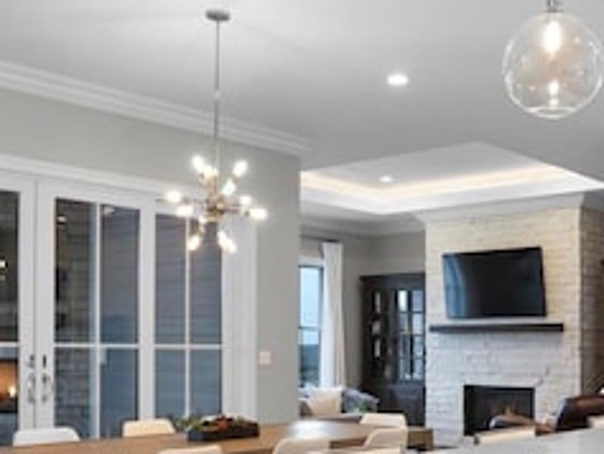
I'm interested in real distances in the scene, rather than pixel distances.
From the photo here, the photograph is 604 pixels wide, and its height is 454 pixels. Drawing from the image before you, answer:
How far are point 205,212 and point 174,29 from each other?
97 cm

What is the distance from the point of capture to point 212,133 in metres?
6.83

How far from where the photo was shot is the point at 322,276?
11633 mm

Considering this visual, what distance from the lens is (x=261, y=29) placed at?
4.90 metres

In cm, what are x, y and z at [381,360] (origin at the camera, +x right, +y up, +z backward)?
(105, -177, -1152)

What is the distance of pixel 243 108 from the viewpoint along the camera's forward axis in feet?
21.2

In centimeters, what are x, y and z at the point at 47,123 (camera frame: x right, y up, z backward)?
(-158, 62, -595)

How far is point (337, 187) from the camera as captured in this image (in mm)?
10225

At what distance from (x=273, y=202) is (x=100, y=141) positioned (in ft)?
4.98

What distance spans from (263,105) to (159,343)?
1804mm

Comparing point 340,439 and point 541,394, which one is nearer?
point 340,439

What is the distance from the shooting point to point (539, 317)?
9.36m

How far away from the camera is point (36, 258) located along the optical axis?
582 centimetres

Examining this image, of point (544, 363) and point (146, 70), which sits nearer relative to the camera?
point (146, 70)

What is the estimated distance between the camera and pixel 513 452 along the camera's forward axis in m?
2.73

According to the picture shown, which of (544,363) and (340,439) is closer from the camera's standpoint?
(340,439)

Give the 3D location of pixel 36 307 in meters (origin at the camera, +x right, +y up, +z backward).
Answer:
(-1.64, -0.52, -5.76)

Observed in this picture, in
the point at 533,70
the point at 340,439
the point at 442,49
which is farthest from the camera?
the point at 442,49

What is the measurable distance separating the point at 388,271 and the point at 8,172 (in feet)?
22.4

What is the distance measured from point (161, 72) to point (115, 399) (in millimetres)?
2166

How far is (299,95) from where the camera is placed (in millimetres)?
6082

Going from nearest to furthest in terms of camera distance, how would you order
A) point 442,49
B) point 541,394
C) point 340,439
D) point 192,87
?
point 340,439 < point 442,49 < point 192,87 < point 541,394

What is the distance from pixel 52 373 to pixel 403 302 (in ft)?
21.0
